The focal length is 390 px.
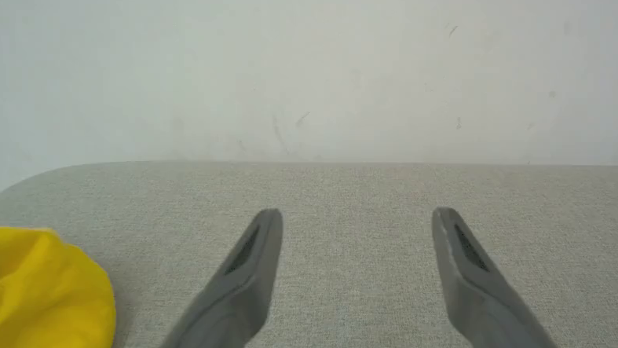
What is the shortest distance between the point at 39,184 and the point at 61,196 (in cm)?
5.8

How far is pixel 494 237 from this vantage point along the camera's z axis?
0.29m

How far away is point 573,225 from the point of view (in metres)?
0.30

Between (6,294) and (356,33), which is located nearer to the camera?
(6,294)

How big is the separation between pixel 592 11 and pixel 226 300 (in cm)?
55.9

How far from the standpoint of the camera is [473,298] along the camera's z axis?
0.234 ft

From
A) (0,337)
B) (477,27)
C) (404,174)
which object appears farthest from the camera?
(477,27)

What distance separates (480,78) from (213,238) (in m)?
0.40

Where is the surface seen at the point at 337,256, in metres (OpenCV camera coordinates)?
(0.021, 0.062, 0.294)

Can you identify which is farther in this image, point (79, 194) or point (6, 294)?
point (79, 194)

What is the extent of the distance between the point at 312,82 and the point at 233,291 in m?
0.47

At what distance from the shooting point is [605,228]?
291 millimetres

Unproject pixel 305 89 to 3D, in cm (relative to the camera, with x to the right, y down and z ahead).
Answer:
(-0.5, -11.6, 53.7)

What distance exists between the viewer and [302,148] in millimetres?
591

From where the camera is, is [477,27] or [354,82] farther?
[354,82]

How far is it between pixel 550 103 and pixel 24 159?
0.79 metres

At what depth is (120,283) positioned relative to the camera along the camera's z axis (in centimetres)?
29.6

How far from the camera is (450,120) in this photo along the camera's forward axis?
535 millimetres

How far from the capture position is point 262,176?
1.374 ft

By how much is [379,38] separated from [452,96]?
131mm

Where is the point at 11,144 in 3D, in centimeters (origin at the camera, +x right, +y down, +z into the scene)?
(-44.5, -4.4, 63.9)

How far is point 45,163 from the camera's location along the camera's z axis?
0.65 meters

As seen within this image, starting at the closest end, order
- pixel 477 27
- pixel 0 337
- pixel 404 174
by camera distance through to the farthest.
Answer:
pixel 0 337 < pixel 404 174 < pixel 477 27
